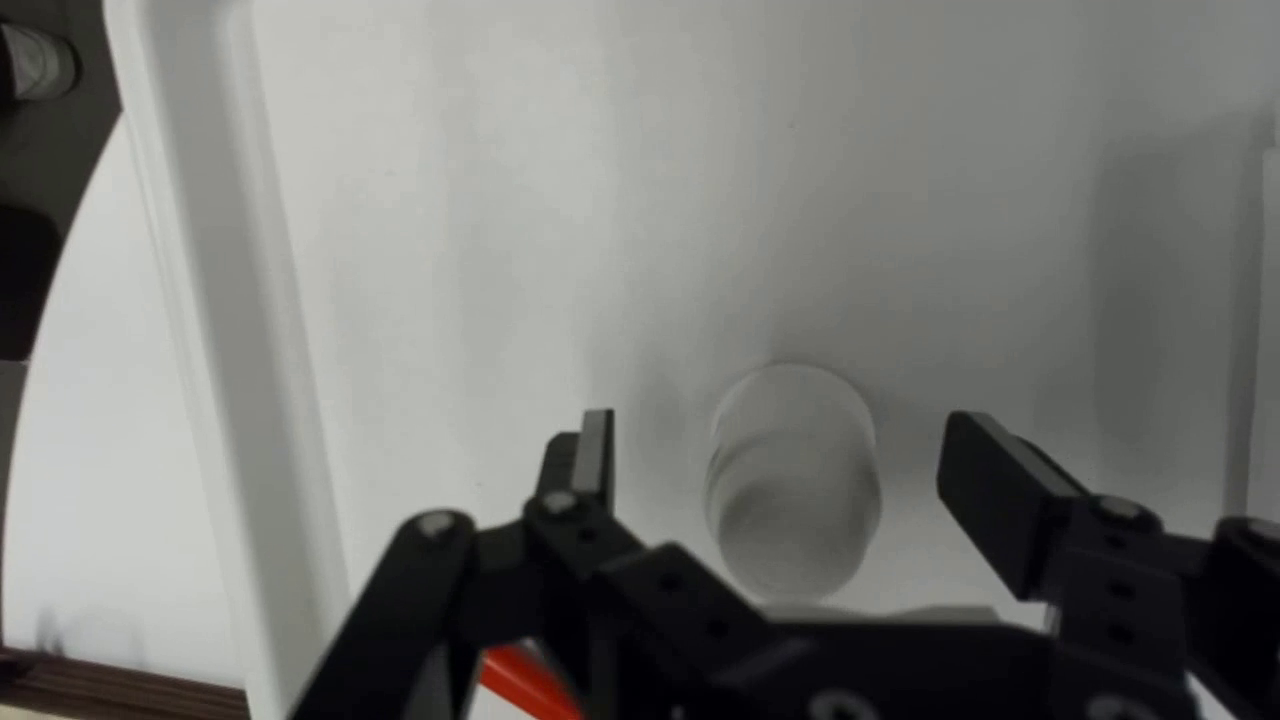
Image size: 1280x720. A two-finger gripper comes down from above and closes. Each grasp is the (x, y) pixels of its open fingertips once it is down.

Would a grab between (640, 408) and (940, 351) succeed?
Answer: No

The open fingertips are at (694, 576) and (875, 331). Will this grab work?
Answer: Yes

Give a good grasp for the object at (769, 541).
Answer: [[727, 587], [883, 352]]

